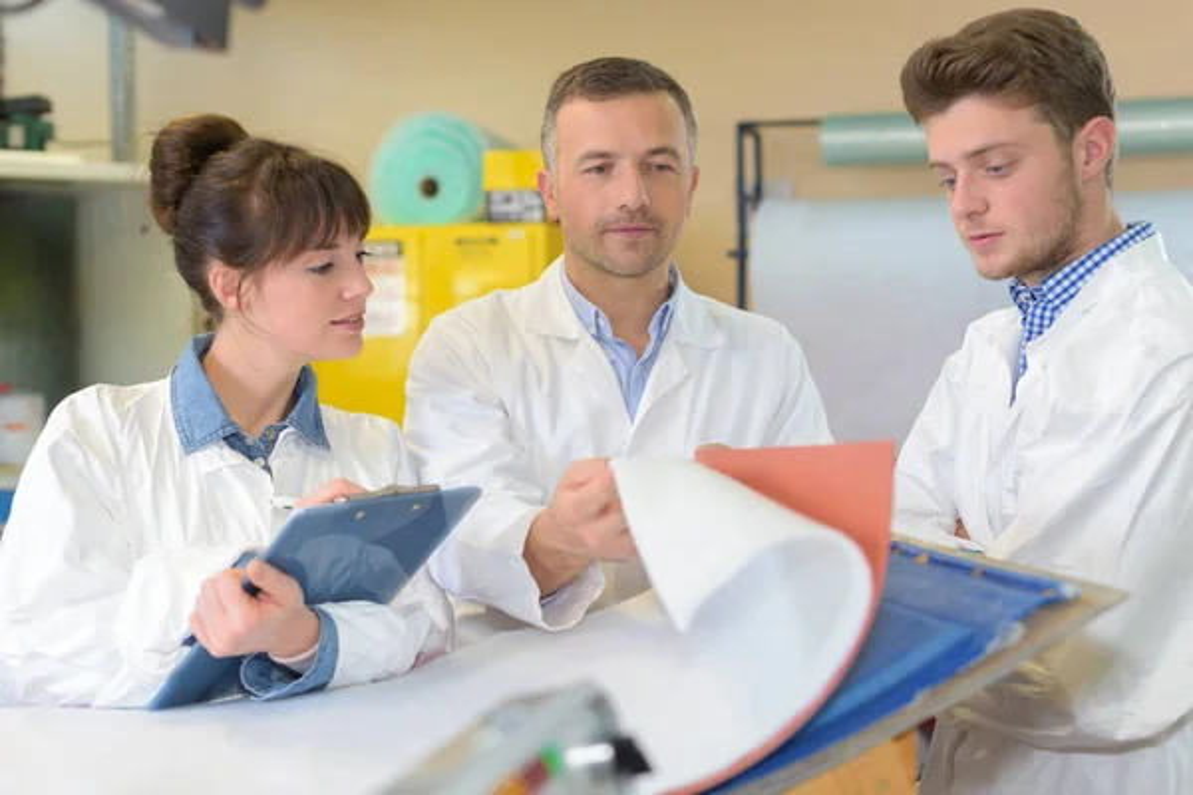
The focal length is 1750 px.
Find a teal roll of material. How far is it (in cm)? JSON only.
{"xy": [430, 171], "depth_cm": 318.3}
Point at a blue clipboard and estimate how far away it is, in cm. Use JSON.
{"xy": [337, 569], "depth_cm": 144.9}
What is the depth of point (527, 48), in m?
3.616
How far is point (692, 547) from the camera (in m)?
1.255
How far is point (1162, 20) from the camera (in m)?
3.151
